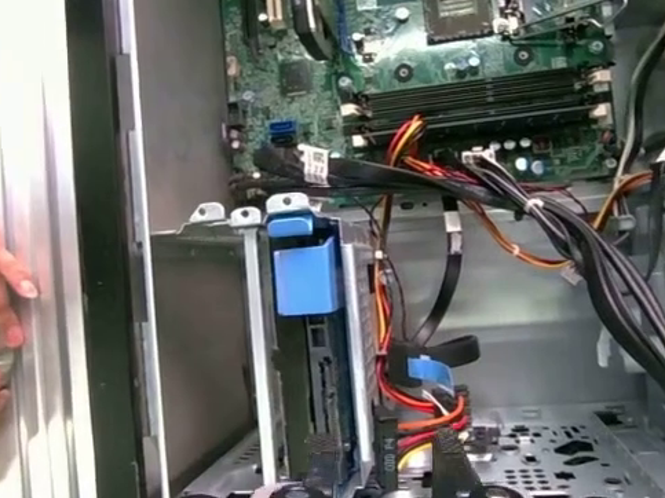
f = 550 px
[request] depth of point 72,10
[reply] 8.6 inches
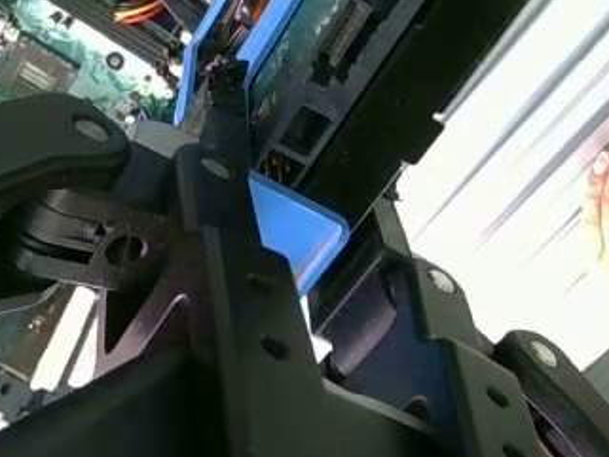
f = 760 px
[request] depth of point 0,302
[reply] 4.2 inches
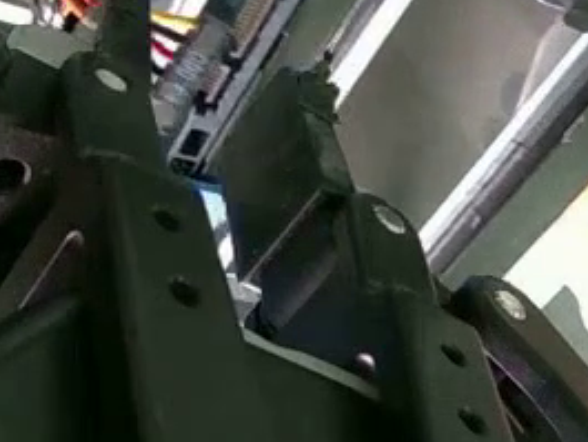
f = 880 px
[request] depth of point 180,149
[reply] 8.1 inches
